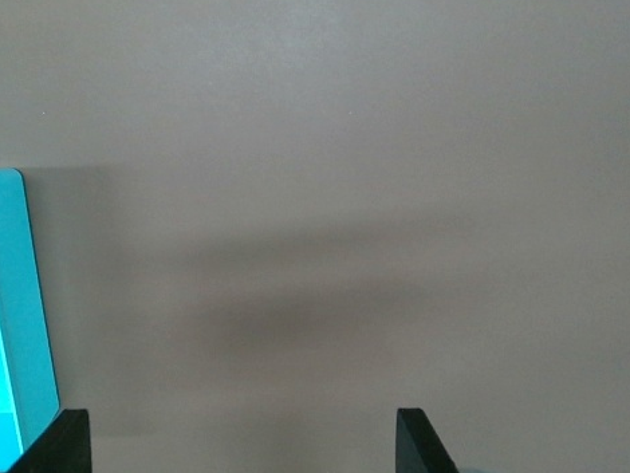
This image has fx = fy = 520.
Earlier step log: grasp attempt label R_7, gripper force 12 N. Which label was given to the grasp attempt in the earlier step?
The grasp attempt was labelled R_7.
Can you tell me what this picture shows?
It shows a plain grey-brown surface with soft shadows, part of a bright blue object at the left edge, and two dark gripper fingertips at the bottom.
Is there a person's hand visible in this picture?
No, there isn't.
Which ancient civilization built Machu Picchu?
The Inca
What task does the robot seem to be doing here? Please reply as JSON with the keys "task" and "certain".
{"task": "unclear; the gripper is over a mostly empty surface near a blue object", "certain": false}
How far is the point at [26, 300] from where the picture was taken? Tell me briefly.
Estimated at 53.8 cm.
